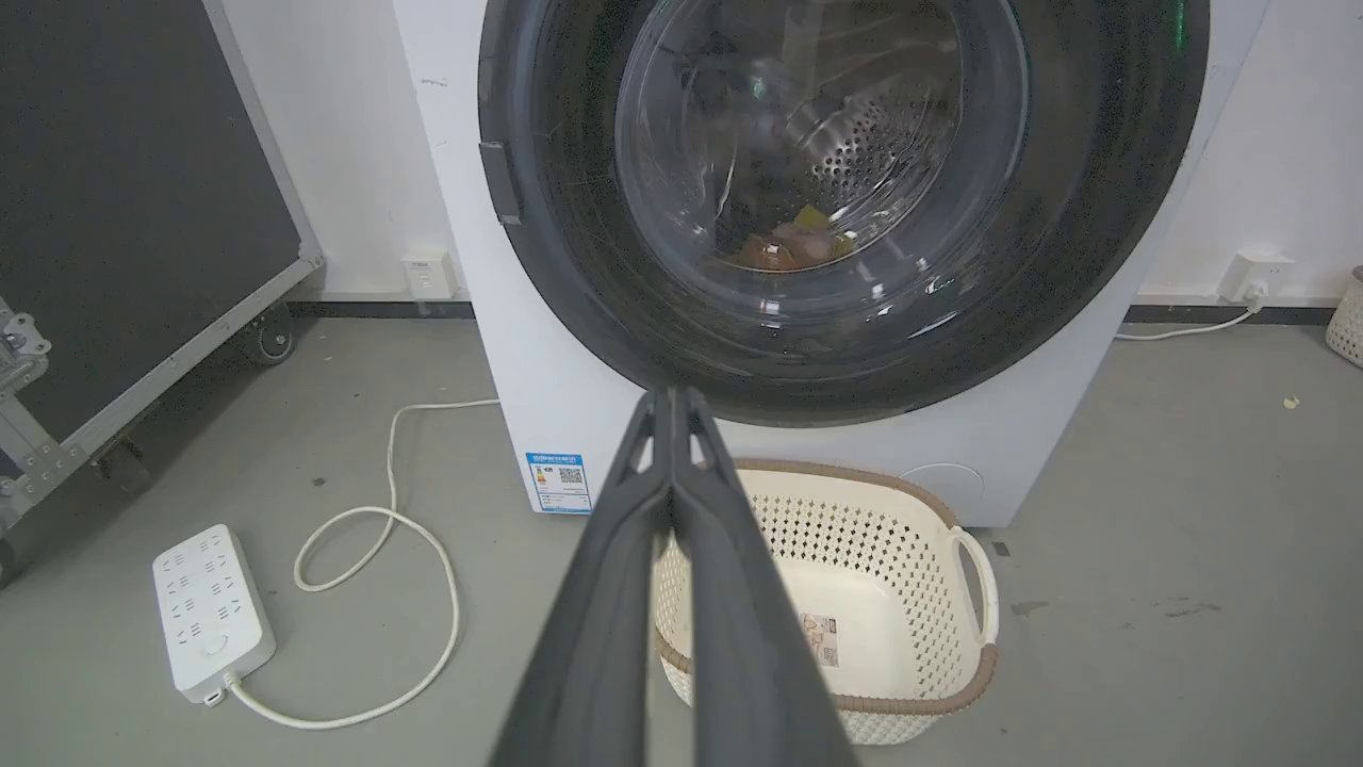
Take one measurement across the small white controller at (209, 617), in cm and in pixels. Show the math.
Physical size ≈ 11.0 cm
Edges: (164, 634), (259, 599)
Apparent size = √((259 - 164)² + (634 - 599)²) = 101 px
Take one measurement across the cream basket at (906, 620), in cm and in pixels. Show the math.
Physical size ≈ 24.5 cm
Edges: (842, 469), (945, 713)
Apparent size = √((945 - 842)² + (713 - 469)²) = 265 px
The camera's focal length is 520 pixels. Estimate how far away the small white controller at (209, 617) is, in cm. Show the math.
Depth = focal length · physical size / apparent size = 520 · 11.0 / 101 = 56.6 cm
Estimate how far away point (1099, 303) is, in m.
0.451
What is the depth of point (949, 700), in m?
0.374
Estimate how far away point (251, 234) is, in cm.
92.9
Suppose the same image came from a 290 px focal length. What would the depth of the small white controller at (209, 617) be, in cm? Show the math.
Depth = focal length · physical size / apparent size = 290 · 11.0 / 101 = 31.6 cm
